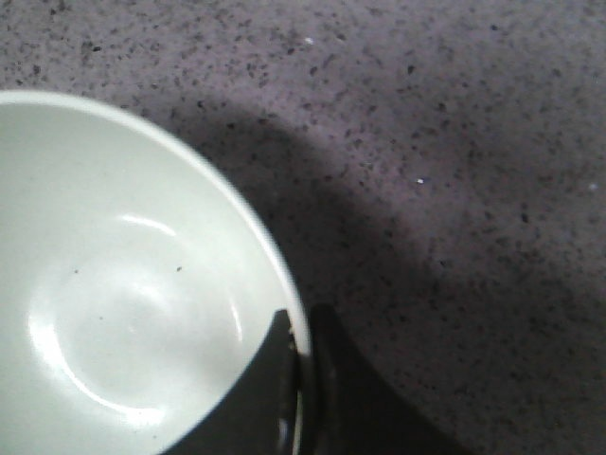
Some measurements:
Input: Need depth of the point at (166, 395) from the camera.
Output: about 15.2 cm
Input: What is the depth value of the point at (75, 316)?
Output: about 15.4 cm
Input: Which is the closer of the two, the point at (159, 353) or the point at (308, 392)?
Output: the point at (308, 392)
